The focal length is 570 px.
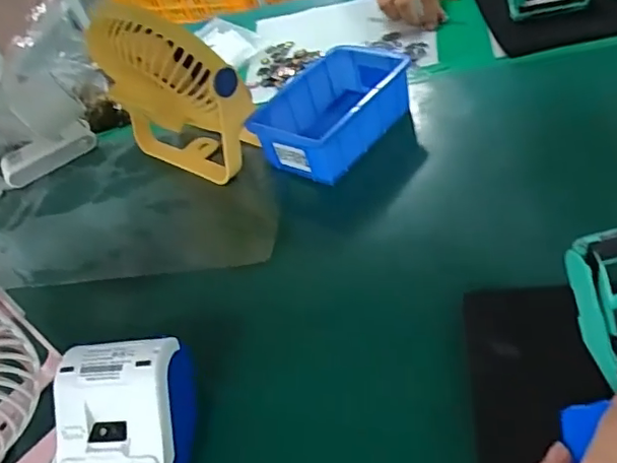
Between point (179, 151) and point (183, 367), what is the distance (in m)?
0.32

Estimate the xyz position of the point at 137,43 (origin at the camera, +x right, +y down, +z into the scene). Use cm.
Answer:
(-17.0, -18.7, 56.9)

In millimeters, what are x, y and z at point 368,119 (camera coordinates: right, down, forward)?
(55, -102, 524)

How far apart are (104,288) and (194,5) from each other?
77.83 inches

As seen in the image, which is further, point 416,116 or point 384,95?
point 416,116

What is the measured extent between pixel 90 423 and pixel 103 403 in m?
0.02

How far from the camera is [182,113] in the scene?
54.9 centimetres

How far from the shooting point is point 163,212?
0.56 meters

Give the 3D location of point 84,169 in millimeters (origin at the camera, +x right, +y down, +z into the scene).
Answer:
(-258, -72, 660)

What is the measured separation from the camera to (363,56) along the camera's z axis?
1.886ft

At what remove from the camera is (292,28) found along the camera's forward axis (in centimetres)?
81.2

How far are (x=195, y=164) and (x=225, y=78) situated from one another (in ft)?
0.39

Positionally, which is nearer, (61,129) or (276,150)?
(276,150)

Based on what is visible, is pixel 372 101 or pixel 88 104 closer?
pixel 372 101

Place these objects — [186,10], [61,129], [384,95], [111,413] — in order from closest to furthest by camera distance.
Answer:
[111,413] < [384,95] < [61,129] < [186,10]

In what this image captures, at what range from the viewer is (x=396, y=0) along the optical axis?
0.67 metres

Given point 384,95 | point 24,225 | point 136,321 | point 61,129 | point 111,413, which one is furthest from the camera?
point 61,129

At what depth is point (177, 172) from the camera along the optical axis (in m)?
0.60

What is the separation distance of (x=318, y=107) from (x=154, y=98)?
16.6 cm

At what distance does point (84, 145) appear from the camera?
2.266ft

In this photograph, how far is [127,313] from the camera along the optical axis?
478 mm

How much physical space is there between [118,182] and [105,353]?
0.958 feet

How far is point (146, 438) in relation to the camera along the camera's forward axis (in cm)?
34.1
